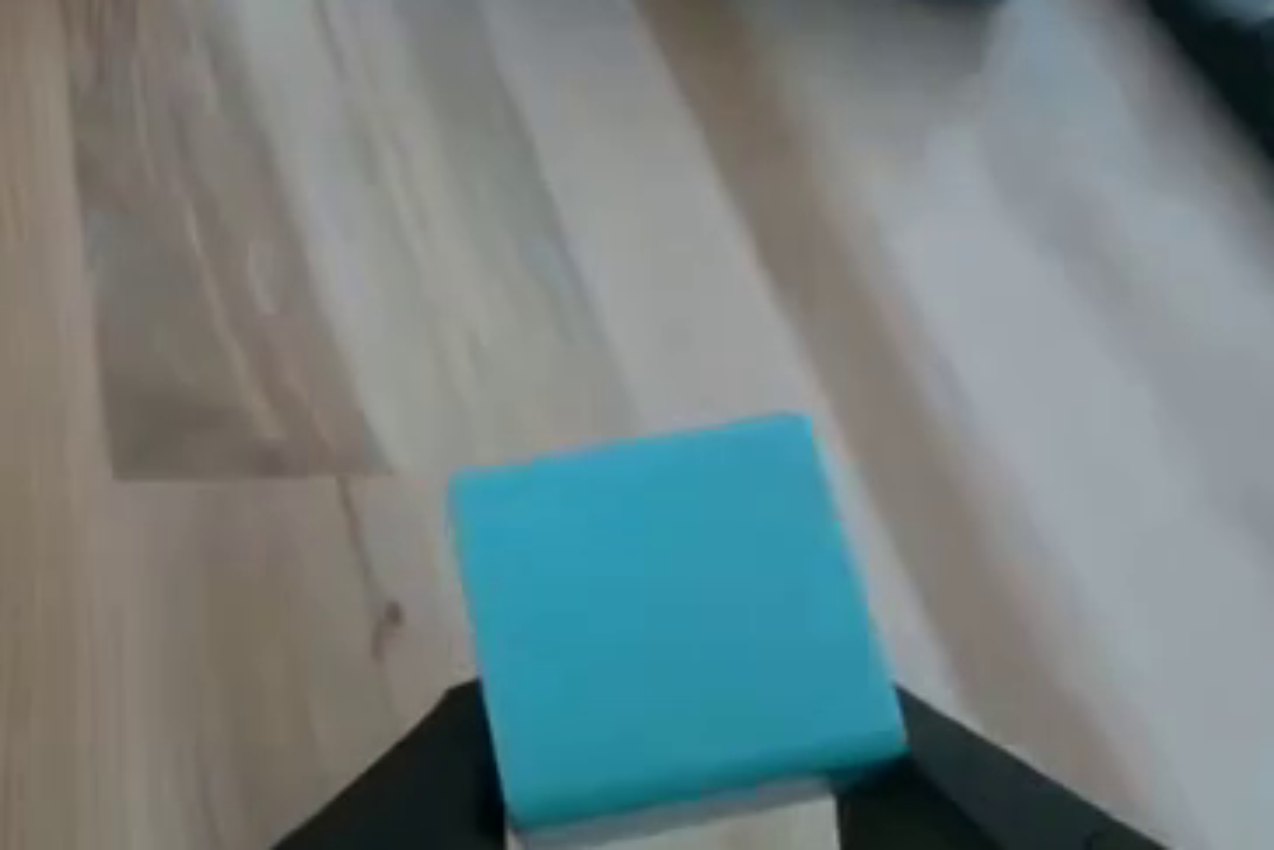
the cyan block seen at column 684, row 673 aperture needed	3 centimetres
the cyan block seen at column 684, row 673 range from camera	8 centimetres
